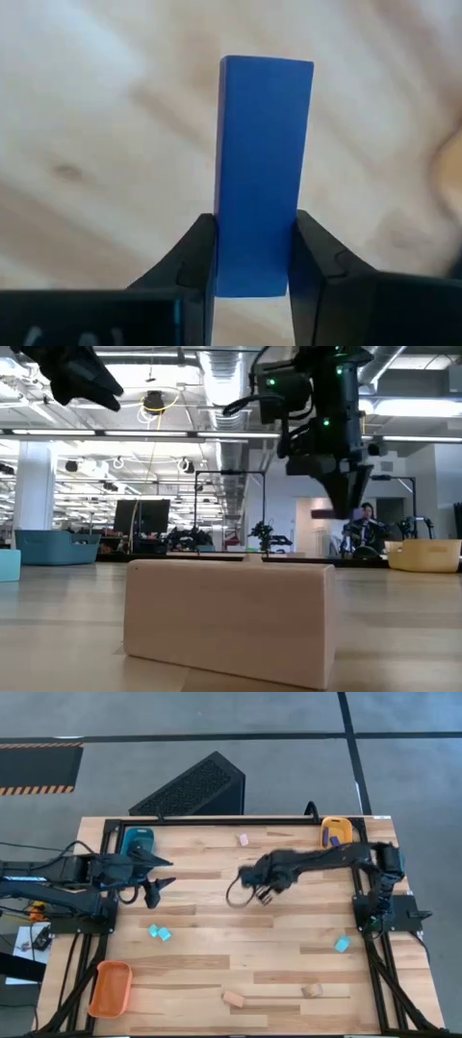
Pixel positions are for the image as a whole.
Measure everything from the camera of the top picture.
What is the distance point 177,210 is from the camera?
18.8cm

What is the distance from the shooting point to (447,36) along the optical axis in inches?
9.98

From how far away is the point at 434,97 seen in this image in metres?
0.261

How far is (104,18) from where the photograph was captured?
0.152 meters

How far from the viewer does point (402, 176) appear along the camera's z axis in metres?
0.264

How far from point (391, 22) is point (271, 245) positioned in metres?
0.213

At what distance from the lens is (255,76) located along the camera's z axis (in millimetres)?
86

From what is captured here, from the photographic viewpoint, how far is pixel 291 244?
80 mm

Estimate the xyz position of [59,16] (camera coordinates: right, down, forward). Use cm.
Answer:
(-8.3, -7.6, 14.4)

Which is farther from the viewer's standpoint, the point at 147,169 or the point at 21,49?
the point at 147,169

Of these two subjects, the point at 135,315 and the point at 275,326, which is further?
the point at 275,326

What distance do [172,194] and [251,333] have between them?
4.96 inches

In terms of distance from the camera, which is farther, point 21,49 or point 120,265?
point 120,265

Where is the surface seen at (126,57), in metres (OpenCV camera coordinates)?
(-0.055, -0.061, 0.160)

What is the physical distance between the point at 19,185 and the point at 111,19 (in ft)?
0.318

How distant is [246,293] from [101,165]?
0.362 feet

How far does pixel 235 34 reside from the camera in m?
0.182

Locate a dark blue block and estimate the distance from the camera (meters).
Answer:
[262, 173], 0.091 meters
